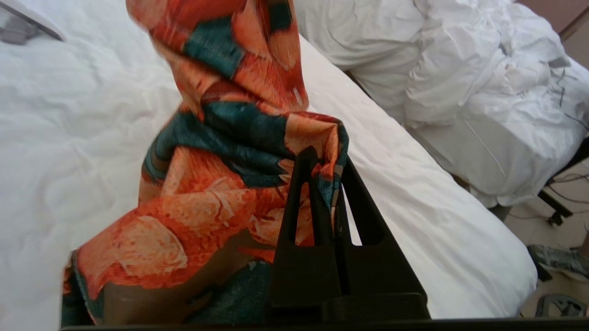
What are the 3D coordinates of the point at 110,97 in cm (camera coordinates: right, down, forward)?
(-29.4, -11.4, 46.9)

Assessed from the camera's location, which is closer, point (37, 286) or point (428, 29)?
point (37, 286)

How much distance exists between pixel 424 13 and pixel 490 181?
2.058 feet

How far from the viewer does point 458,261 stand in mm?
444

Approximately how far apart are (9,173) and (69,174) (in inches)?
2.35

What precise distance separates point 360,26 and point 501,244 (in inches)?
37.31

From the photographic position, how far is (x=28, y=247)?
30.8 centimetres

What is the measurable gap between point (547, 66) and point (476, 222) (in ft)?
3.352

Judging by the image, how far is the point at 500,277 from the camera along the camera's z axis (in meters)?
0.434

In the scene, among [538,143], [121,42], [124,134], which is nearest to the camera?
[124,134]

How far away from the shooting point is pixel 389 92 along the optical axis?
1160 millimetres

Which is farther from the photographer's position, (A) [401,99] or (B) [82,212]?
(A) [401,99]

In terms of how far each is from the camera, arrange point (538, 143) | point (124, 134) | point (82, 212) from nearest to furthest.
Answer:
point (82, 212) < point (124, 134) < point (538, 143)

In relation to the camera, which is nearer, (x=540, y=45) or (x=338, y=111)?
(x=338, y=111)

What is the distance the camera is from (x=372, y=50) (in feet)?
3.698

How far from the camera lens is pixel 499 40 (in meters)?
1.009

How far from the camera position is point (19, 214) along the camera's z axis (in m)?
0.335

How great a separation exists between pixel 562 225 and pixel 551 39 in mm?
971

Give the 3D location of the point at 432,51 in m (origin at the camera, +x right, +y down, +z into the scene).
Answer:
(0.446, -0.387, 0.967)

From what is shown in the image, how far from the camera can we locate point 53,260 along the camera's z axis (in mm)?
304

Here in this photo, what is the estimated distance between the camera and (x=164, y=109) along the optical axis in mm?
490

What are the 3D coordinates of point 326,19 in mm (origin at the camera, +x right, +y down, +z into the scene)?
(126, -616, 1217)

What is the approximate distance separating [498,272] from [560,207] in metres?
1.572
